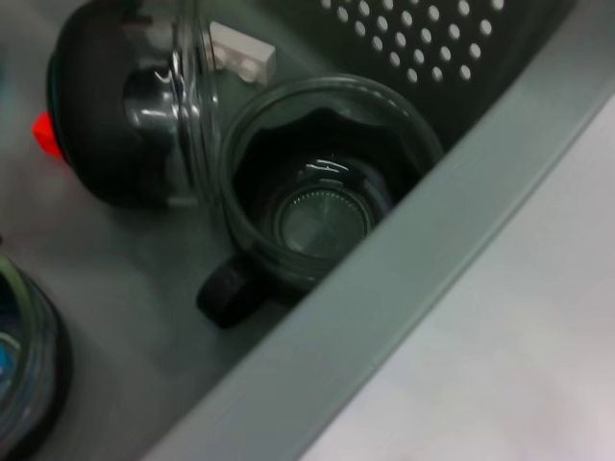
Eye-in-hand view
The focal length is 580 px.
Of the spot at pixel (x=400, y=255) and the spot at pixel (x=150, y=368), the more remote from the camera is the spot at pixel (x=150, y=368).
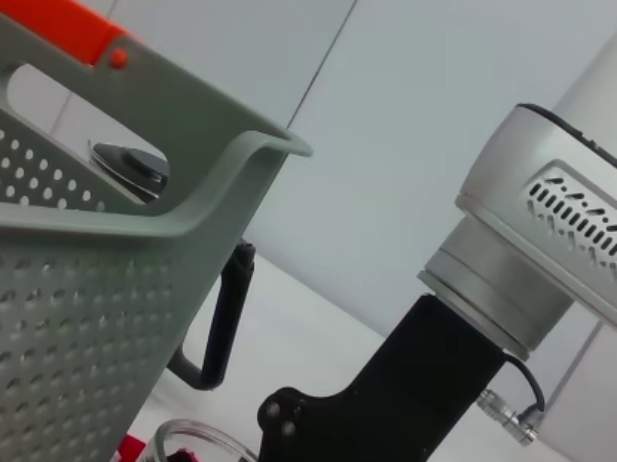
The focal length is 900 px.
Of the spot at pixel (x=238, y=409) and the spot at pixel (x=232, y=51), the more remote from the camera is the spot at pixel (x=232, y=51).
